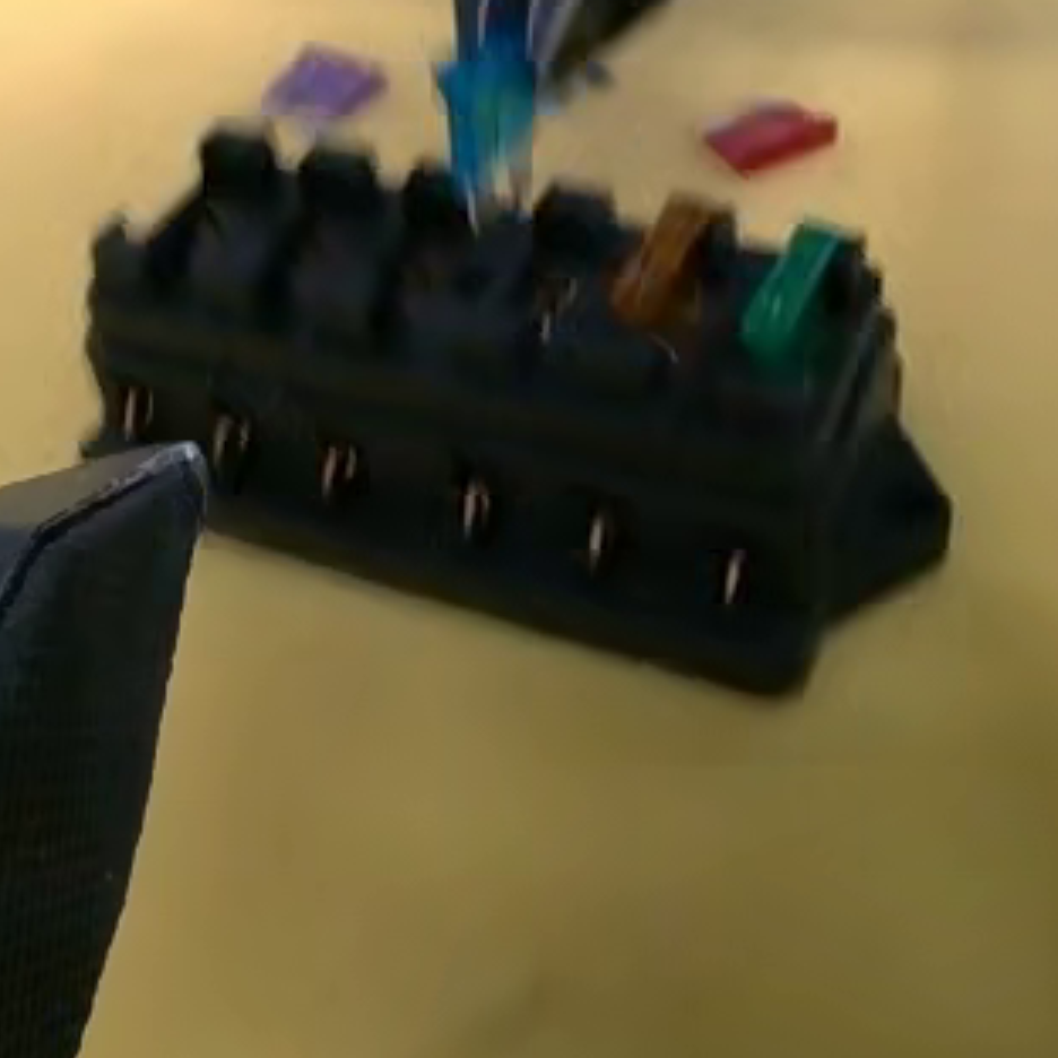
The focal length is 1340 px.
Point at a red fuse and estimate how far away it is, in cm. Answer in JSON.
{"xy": [771, 140], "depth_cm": 22.8}
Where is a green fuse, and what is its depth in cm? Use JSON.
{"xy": [791, 293], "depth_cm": 14.3}
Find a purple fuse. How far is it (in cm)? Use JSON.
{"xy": [323, 83], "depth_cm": 25.6}
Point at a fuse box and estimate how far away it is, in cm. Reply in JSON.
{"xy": [503, 408], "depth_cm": 14.8}
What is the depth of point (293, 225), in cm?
17.3
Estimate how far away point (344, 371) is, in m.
0.157
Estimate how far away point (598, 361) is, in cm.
14.3
